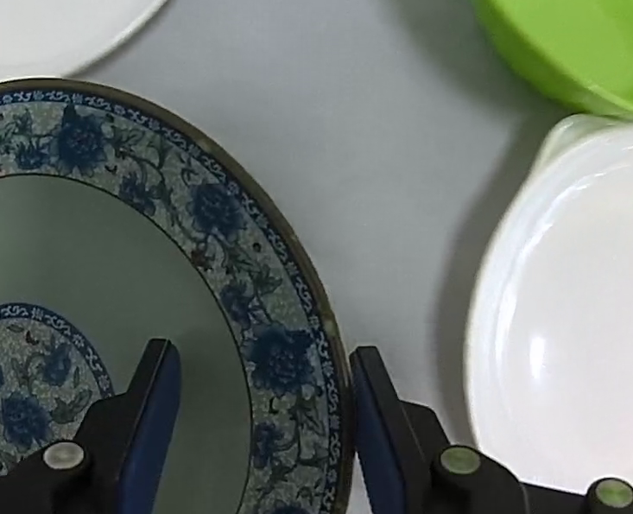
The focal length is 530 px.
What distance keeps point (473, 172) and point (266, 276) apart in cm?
8.7

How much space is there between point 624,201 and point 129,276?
16.1cm

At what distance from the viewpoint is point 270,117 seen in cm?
16.7

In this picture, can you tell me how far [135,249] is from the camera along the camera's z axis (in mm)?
121

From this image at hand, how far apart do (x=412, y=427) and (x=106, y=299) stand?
0.079m

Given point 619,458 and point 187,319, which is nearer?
point 187,319

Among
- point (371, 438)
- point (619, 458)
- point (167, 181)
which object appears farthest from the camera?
point (619, 458)

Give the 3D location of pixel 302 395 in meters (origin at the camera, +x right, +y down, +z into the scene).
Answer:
(-0.003, 0.030, 0.110)

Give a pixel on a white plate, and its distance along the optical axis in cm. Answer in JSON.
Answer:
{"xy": [628, 319], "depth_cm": 16.0}

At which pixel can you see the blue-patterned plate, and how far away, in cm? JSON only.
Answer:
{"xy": [84, 353], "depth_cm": 12.4}

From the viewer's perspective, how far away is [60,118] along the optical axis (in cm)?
11.6

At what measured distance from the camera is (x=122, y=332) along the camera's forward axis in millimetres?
123

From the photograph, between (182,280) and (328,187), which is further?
(328,187)

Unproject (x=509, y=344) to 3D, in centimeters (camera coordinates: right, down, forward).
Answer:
(6.2, 2.8, 15.9)

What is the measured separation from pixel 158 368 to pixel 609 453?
151 millimetres

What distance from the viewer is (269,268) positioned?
0.370ft

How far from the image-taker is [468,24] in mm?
169

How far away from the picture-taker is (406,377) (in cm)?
16.0

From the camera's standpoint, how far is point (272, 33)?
169 millimetres
